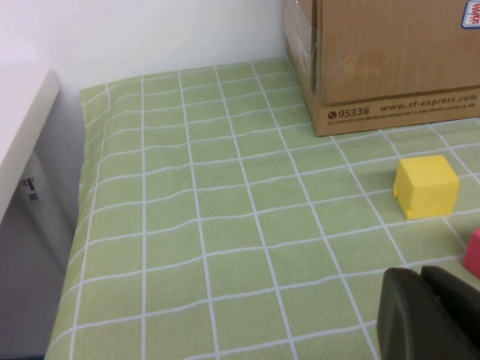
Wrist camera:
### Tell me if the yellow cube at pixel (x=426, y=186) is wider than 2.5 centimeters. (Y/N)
Y.

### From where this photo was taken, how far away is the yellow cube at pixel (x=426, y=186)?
Approximately 33.9 centimeters.

